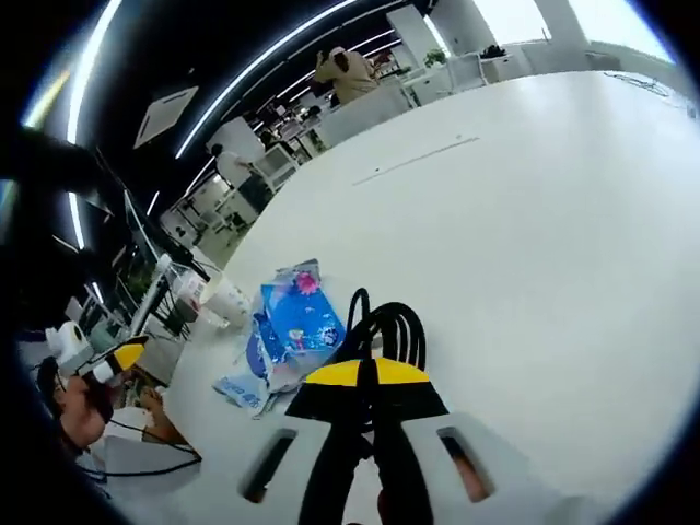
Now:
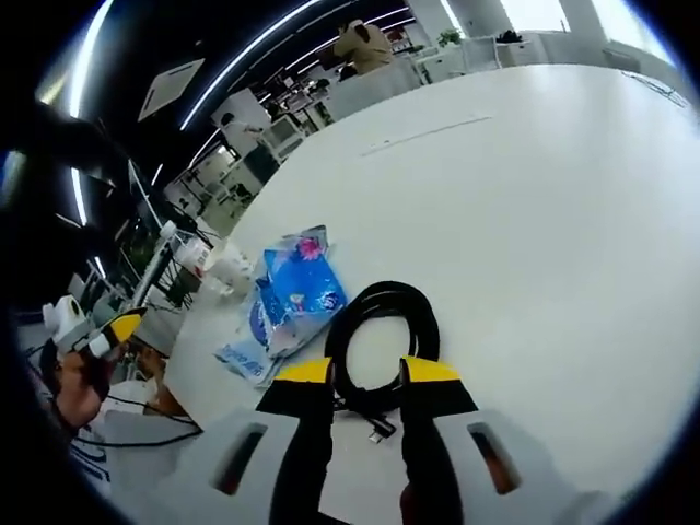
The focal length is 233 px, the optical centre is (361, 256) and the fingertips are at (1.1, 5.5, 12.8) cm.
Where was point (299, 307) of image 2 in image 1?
[299, 344]
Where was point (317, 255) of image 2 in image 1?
[315, 289]
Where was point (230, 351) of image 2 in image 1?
[228, 383]
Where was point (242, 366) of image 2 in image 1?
[240, 398]
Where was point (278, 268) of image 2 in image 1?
[276, 303]
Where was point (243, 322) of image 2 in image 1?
[240, 354]
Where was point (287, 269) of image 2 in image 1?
[284, 304]
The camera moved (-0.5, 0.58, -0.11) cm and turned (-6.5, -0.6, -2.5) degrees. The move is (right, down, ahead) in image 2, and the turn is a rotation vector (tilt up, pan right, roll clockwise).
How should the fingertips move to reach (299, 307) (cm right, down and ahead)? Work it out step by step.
Match in image 1: (299, 344)
Lens distortion: small
Without the rotation = (299, 344) rotated by (6.5, 0.6, 2.5) degrees = (301, 312)
Shift in y = 312 - 307 = 5 px, too small to triangulate
Depth ~ 21.0 cm
Right of the camera ~ -5.9 cm
Down from the camera ~ 4.9 cm
Offset = (right, down, depth) - fingertips = (-5.9, 4.9, 21.0) - (1.1, 5.5, 12.8) = (-7.0, -0.6, 8.2) cm
Between the fingers? no
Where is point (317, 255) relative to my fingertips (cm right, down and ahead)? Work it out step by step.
Match in image 1: (315, 289)
Lens distortion: small
Without the rotation = (315, 289) rotated by (6.5, 0.6, 2.5) degrees = (317, 260)
Shift in y = 260 - 255 = 5 px, too small to triangulate
Depth ~ 28.2 cm
Right of the camera = (x - centre x) * depth / focal length = (317 - 361) * 28.2 / 233 = -5.3 cm
Down from the camera = (y - centre y) * depth / focal length = (255 - 256) * 28.2 / 233 = -0.1 cm
Offset = (right, down, depth) - fingertips = (-5.3, -0.1, 28.2) - (1.1, 5.5, 12.8) = (-6.4, -5.6, 15.4) cm
Between the fingers? no
